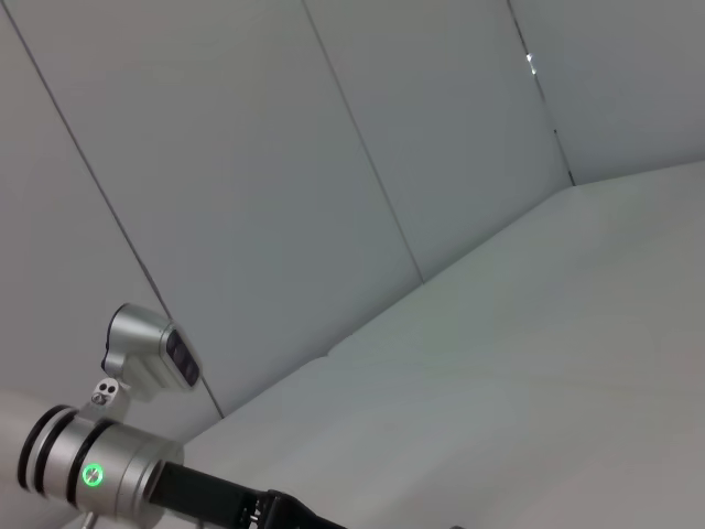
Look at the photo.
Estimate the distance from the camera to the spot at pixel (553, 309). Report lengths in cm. The spot at pixel (553, 309) sits about 74.3 cm away.
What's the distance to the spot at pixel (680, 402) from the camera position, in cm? I'd say 48.3 cm.
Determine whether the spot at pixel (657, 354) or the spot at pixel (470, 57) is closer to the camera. the spot at pixel (657, 354)
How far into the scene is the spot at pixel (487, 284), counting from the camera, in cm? Estimated at 92.0 cm.
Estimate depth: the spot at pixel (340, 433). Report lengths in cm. The spot at pixel (340, 433) sits about 68.4 cm away.
